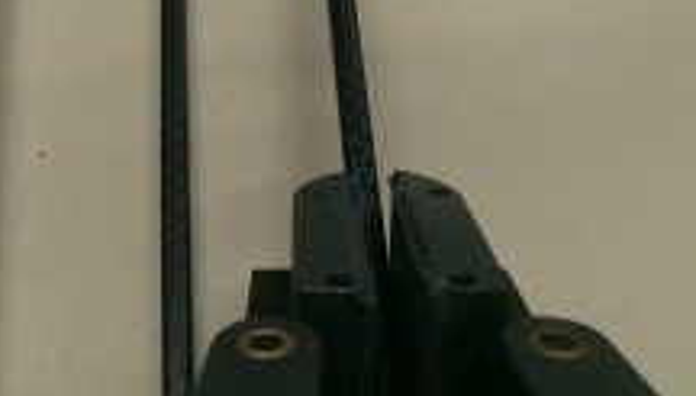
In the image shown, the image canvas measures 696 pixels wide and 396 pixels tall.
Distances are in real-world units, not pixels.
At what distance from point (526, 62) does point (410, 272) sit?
8.4cm

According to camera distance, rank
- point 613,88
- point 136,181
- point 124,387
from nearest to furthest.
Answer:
point 124,387
point 136,181
point 613,88

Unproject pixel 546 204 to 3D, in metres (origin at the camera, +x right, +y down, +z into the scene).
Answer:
(0.037, 0.001, 0.134)

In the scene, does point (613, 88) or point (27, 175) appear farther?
point (613, 88)

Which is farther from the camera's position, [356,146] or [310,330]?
[356,146]

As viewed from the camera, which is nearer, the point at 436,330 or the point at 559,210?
the point at 436,330

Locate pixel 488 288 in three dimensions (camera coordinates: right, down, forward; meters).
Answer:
(0.015, 0.010, 0.075)

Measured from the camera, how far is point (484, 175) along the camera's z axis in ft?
0.45

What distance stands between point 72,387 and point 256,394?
58 millimetres

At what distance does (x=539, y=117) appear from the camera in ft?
0.48

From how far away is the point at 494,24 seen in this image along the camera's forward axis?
0.16m

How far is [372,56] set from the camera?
151mm

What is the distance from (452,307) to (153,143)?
79mm

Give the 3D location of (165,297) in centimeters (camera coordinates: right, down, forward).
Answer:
(-3.0, 1.7, 11.5)

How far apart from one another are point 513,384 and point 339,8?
0.273ft

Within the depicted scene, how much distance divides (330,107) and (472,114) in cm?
2.9

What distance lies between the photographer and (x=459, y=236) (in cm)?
8.5

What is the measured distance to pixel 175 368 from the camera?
0.11 meters

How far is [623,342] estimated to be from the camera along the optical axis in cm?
12.0

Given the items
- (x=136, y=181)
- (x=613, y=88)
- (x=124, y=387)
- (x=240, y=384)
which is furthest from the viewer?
(x=613, y=88)

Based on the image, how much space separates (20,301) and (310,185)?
0.06 m

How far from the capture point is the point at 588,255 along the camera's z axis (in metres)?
0.13

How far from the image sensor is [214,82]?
0.14m
